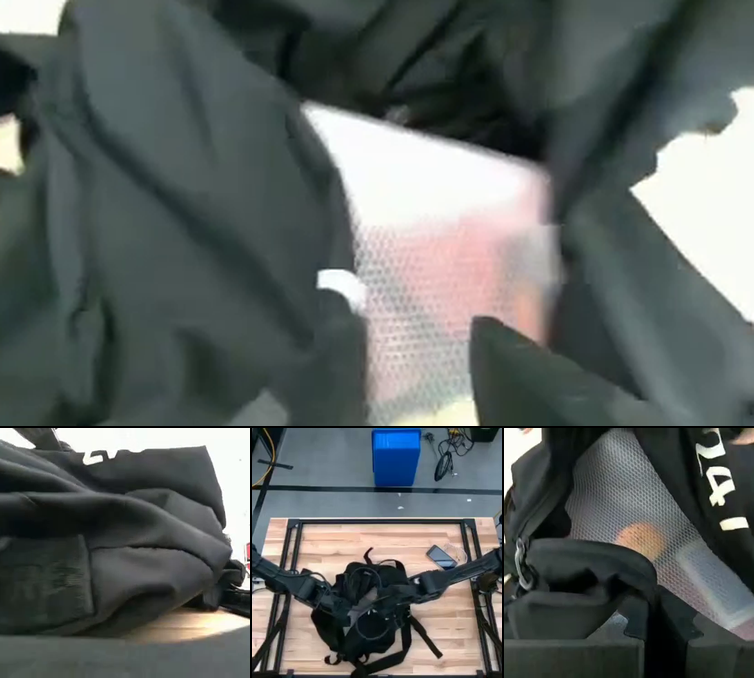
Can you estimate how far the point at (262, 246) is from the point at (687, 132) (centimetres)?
roughly 13.8 cm

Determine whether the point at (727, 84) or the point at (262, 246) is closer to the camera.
the point at (727, 84)

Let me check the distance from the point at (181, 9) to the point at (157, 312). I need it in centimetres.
roughly 11.5 cm

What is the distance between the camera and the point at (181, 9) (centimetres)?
roughly 22.1 cm

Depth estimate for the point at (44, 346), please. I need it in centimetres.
roughly 22.8 cm

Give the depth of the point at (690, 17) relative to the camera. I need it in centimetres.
roughly 13.3 cm

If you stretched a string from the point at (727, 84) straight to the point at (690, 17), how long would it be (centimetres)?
roughly 1.7 cm

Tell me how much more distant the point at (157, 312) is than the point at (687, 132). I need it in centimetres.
roughly 7.9 cm

